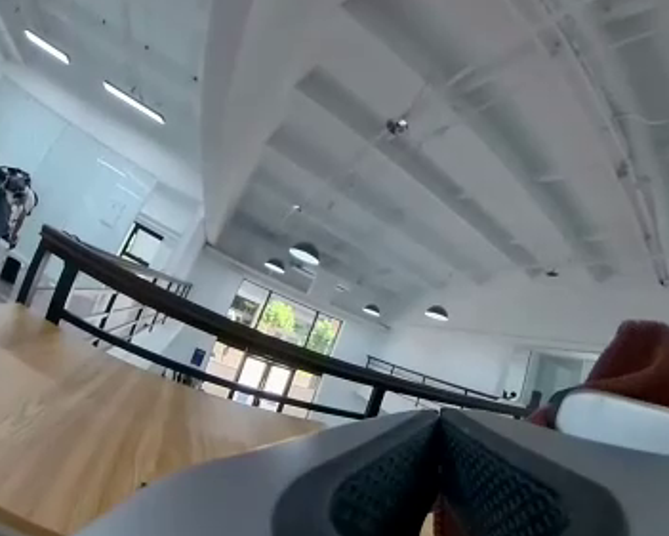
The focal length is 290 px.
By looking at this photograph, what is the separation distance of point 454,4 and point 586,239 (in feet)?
12.13

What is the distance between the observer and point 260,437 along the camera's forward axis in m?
0.86

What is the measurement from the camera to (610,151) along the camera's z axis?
186.1 centimetres

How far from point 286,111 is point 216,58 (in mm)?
2911

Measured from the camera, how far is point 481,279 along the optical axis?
20.448ft

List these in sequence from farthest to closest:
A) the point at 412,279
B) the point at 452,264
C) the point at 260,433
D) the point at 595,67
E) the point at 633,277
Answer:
the point at 412,279, the point at 452,264, the point at 633,277, the point at 595,67, the point at 260,433

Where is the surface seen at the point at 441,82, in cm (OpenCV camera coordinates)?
(95.7, -190.8, 250.2)

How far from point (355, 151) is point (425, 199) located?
1396 millimetres

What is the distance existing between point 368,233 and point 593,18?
18.300ft

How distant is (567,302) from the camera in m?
4.62

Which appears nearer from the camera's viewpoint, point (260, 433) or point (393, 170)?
point (260, 433)

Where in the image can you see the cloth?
(654, 359)

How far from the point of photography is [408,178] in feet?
14.14

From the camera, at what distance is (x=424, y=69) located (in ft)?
8.04

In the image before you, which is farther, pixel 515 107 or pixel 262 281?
pixel 262 281

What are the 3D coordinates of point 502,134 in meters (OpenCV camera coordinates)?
(1.744, -1.521, 2.626)

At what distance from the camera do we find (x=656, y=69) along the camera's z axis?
3.323 feet

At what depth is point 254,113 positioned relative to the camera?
3.08m
